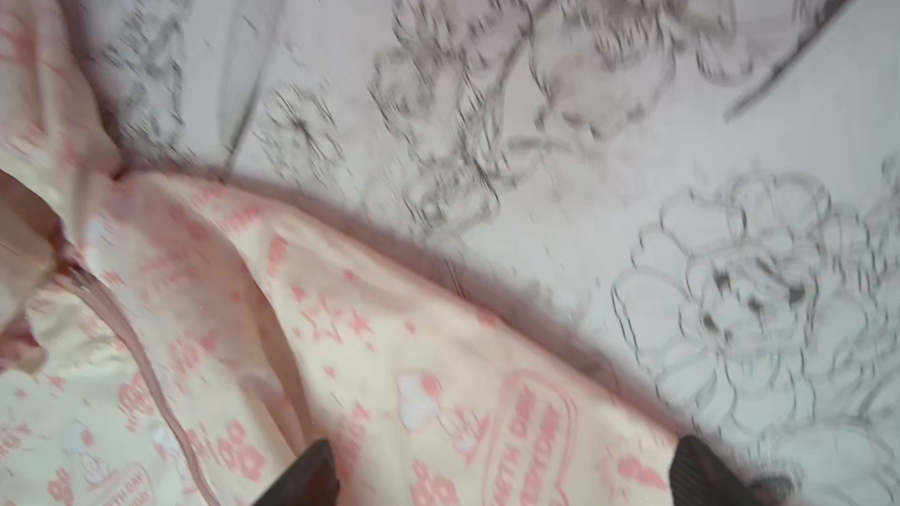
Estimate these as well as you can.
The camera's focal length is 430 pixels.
the zipper distance from fingertips (metres) = 0.364
